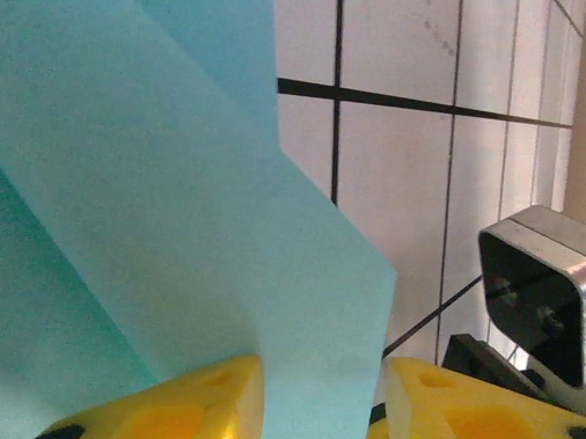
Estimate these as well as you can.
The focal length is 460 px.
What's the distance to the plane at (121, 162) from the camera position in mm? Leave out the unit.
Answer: 81
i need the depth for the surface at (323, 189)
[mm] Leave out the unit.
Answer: 138
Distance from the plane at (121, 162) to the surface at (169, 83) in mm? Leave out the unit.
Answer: 17
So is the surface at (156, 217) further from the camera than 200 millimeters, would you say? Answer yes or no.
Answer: no
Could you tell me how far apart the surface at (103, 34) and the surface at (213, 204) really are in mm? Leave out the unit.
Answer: 35
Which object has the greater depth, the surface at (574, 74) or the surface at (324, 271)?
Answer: surface at (574, 74)
